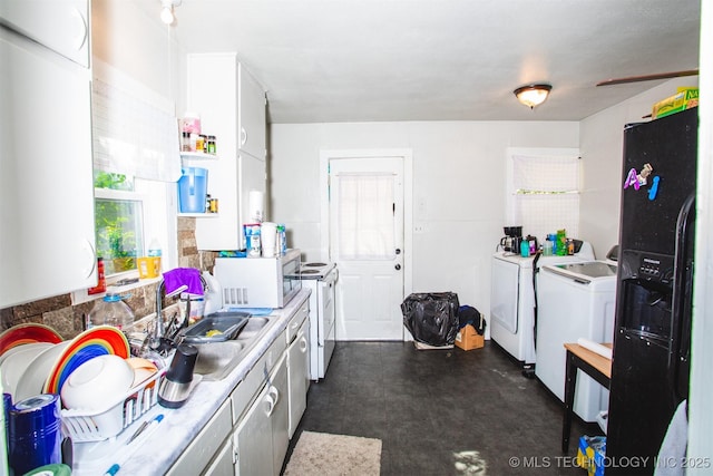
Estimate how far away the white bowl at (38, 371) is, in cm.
91.4
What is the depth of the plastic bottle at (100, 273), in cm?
133.4
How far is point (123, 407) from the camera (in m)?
0.856
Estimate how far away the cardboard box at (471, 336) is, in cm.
348.4
